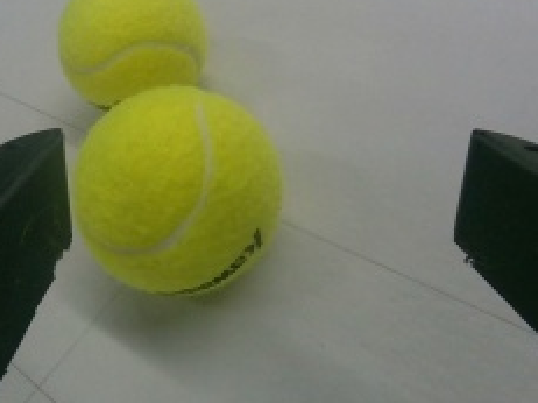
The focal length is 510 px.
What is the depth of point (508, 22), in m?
0.248
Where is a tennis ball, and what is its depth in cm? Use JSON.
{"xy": [178, 178], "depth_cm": 13.8}
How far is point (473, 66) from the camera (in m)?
0.230
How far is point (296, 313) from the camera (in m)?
0.165
